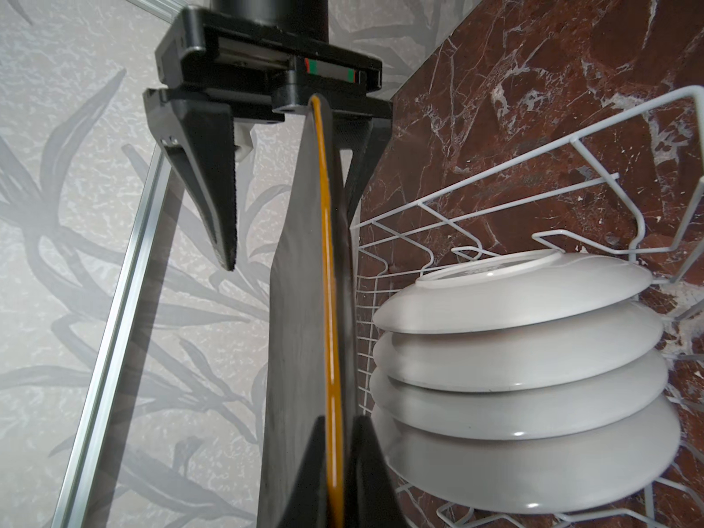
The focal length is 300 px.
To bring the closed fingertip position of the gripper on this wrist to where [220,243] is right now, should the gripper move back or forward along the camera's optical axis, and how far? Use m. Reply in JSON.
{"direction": "forward", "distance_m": 0.055}

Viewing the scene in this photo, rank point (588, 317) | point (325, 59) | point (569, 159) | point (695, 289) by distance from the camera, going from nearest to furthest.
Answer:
point (325, 59), point (588, 317), point (695, 289), point (569, 159)

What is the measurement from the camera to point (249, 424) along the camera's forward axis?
1.646ft

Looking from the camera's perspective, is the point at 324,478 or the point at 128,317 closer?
the point at 324,478

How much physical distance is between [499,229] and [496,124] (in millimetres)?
136

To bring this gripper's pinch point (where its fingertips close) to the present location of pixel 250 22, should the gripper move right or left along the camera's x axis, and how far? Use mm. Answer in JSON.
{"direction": "left", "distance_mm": 37}

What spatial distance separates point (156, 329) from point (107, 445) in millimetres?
154

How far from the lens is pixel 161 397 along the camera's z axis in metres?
0.445

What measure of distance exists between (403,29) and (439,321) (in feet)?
2.021

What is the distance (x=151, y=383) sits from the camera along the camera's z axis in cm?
44.2

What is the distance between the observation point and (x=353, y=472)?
70 mm

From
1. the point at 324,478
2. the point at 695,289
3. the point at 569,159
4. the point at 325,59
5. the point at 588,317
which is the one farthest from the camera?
the point at 569,159

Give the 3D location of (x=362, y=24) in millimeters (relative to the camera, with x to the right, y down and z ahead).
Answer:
(21, -439, 581)

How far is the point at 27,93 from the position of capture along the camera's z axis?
43.3 centimetres

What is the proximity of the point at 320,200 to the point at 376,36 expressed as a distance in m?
0.662

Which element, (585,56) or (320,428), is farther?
(585,56)

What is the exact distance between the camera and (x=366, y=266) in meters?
0.599

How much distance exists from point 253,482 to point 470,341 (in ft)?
1.597

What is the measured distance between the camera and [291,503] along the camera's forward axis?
6.1 cm

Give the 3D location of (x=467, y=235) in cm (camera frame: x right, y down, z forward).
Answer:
(15.3, -3.6, 39.9)

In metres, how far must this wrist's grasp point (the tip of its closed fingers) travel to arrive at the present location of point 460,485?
0.098

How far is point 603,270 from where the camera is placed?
18.2 cm

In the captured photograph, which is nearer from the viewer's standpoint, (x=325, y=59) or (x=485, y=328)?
(x=325, y=59)

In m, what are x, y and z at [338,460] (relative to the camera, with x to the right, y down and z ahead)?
(-0.003, 0.041, 0.067)

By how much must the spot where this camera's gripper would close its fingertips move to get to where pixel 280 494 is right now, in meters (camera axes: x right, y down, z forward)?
(-0.038, 0.071, 0.073)

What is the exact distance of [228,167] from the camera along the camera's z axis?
12.8cm

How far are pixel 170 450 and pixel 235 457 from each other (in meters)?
0.099
